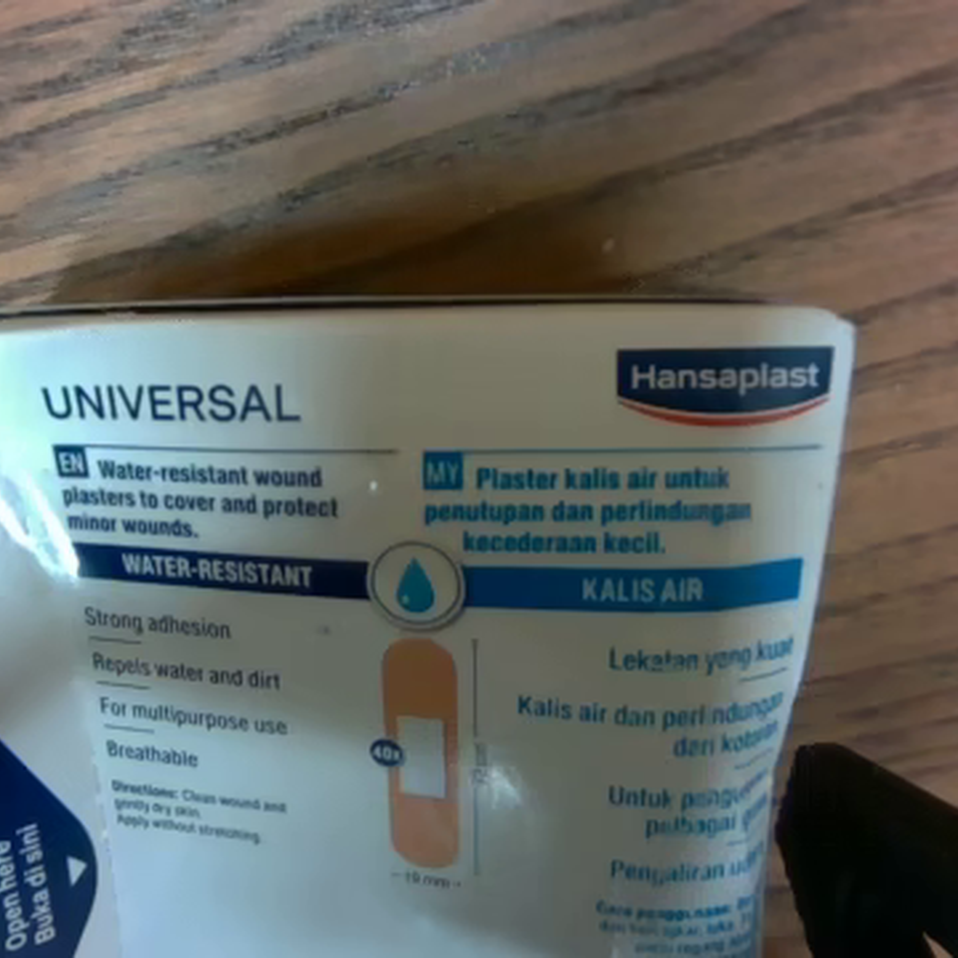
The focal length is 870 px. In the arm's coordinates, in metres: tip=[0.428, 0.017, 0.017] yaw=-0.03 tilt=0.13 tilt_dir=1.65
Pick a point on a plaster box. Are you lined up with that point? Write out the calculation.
Plaster box: pixel (368, 613)
Spot straight below the gripper: (357, 792)
Error right in the image ≈ 0.000 m
Error up in the image ≈ 0.029 m
Image right, in the arm's axes = (cos(yaw), sin(yaw)) = (cos(-0.03), sin(-0.03)) = (1.000, -0.030)
Image up, in the arm's axes = (-sin(yaw), cos(yaw)) = (0.030, 1.000)
Move = error right × image right + error up × image up = 0.000 × (1.000, -0.030) + 0.029 × (0.030, 1.000) = (0.001, 0.029) m
New position = tip + move = (0.428, 0.017) + (0.001, 0.029) = (0.429, 0.046) m
Length of the move = √(0.001² + 0.029²) = 0.029 m
Lined up (within 0.02 m)? 0.029 ≥ 0.02, so no
